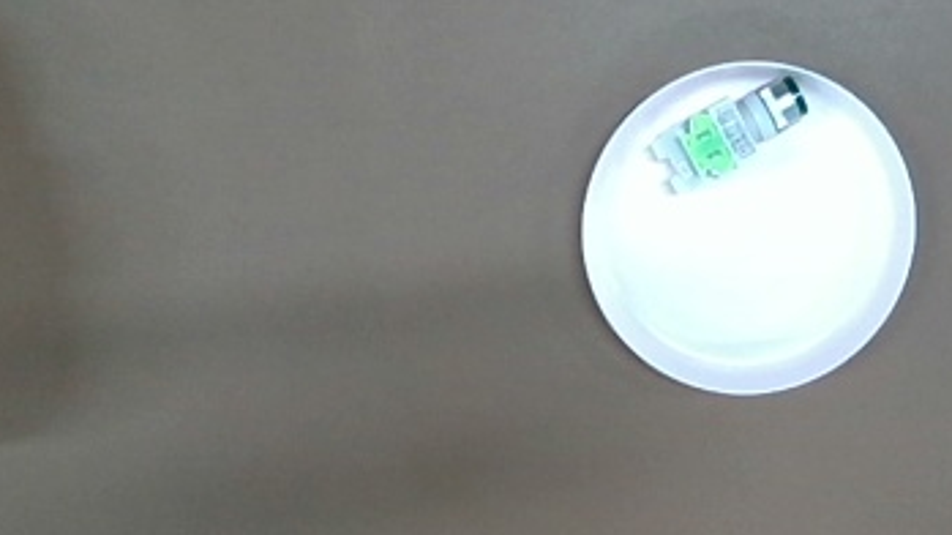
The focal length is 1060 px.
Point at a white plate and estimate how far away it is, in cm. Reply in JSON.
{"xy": [746, 282], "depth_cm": 60.5}
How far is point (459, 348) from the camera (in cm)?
61.8
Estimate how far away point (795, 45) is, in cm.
57.9
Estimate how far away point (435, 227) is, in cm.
60.4
